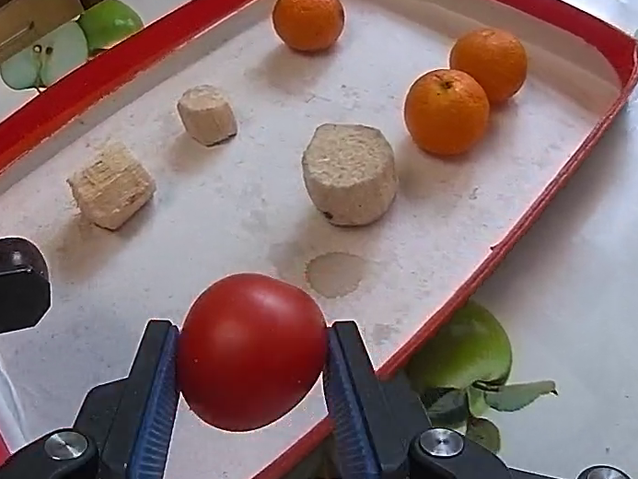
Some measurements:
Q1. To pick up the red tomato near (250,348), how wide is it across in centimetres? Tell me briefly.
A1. About 3.1cm.

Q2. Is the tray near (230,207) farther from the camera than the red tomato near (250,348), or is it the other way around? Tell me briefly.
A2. The farther one is the tray.

